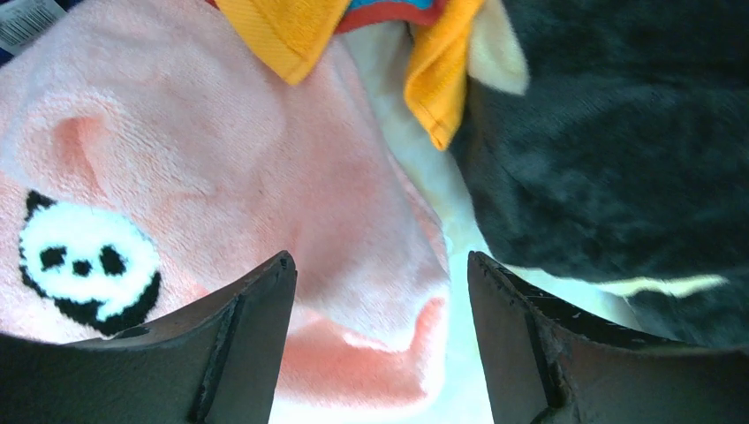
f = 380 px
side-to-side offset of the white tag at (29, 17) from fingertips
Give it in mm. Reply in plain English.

Relative to the jaws, the side-to-side position of the white tag at (29, 17) is 146 millimetres left.

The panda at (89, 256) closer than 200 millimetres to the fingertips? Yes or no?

yes

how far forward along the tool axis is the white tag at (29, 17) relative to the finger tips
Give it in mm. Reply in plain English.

The forward offset of the white tag at (29, 17) from the gripper's fingertips along the gripper's axis is 82 millimetres.

